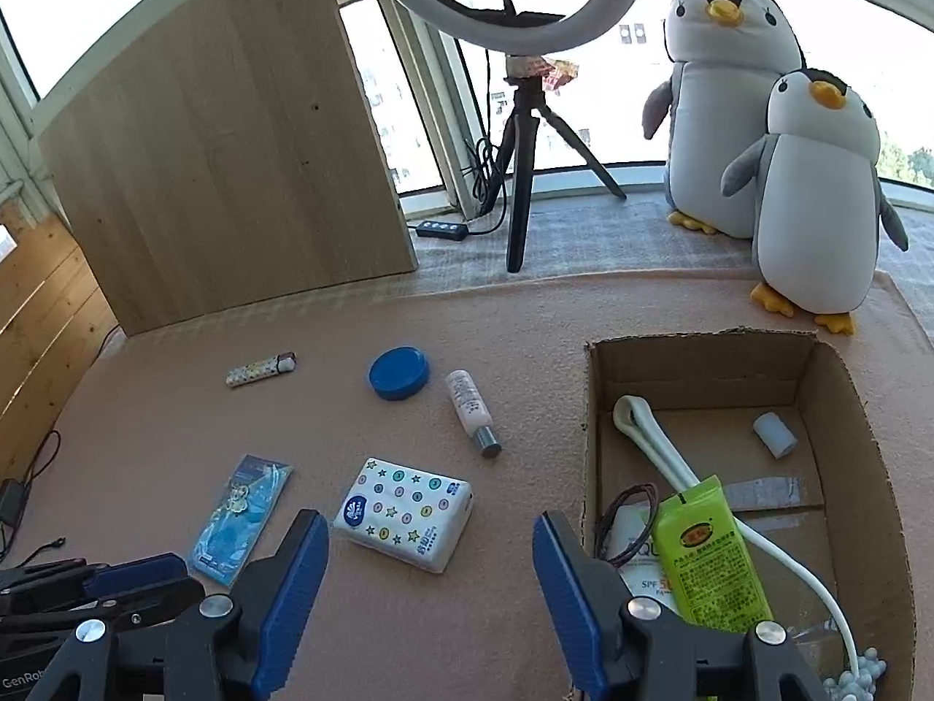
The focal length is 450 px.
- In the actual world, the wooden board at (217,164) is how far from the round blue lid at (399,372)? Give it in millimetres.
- 349 mm.
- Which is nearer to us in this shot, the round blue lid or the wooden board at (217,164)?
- The round blue lid.
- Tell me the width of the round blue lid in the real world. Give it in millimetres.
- 49 mm.
